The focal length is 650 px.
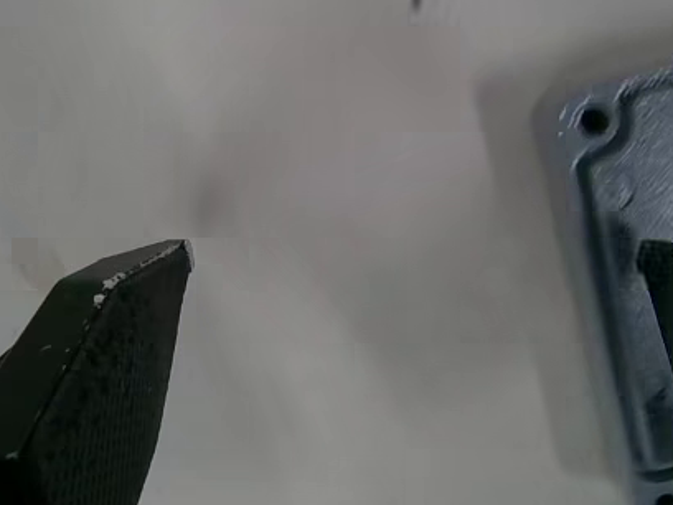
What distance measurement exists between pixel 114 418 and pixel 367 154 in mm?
65

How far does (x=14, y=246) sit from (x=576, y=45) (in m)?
0.11

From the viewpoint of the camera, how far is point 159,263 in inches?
3.55

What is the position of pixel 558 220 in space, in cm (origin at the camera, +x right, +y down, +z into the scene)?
(4.1, -0.6, 11.8)

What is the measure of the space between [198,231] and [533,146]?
0.06m

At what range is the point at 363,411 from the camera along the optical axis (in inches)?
5.14

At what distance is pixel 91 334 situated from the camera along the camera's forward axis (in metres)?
0.07

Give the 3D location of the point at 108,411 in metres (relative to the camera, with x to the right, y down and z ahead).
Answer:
(-0.025, 0.017, 0.072)

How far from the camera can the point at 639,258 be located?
0.315ft

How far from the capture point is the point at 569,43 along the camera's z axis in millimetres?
110

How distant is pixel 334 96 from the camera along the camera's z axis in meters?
0.12

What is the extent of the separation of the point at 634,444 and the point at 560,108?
68mm

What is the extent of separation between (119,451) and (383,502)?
7.3cm

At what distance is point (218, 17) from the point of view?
11.3 cm

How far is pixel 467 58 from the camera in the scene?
0.371 ft

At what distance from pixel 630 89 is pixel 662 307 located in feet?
0.13

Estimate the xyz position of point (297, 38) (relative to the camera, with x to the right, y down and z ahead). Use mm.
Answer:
(-7, -38, 114)

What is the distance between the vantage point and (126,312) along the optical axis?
7.7 centimetres
